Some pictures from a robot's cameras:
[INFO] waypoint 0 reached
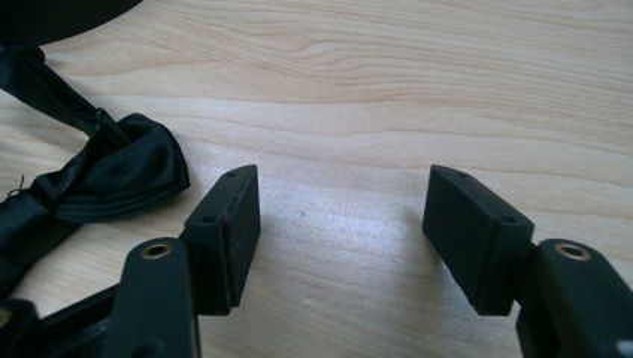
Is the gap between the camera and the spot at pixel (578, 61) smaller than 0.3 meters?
Yes.
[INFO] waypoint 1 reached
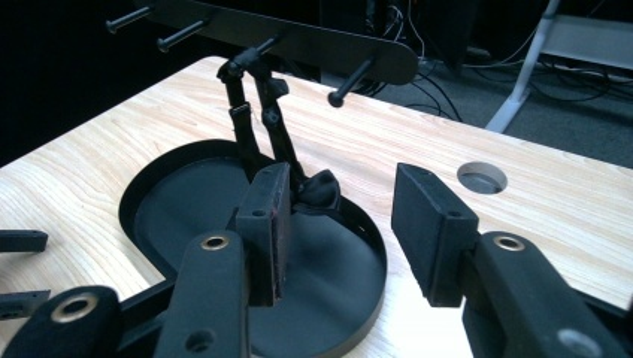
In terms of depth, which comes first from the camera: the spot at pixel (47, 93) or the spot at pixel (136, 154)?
The spot at pixel (136, 154) is nearer the lens.
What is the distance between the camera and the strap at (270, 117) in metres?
The camera is 0.216 meters from the strap at (270, 117).
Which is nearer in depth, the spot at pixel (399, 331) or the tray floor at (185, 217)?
The spot at pixel (399, 331), it seems.
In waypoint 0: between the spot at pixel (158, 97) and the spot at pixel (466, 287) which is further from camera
Probably the spot at pixel (158, 97).
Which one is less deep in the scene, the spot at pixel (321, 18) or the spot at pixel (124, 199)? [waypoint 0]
Looks like the spot at pixel (124, 199).
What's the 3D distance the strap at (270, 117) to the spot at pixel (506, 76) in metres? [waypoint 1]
Looks like 1.831 meters.
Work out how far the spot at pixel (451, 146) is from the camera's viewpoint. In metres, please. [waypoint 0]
0.126 meters.
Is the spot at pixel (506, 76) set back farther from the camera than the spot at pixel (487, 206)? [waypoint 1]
Yes.
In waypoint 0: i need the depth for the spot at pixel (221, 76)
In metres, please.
It's roughly 0.143 meters from the lens.
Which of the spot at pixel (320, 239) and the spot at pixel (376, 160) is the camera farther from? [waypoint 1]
The spot at pixel (376, 160) is the more distant one.
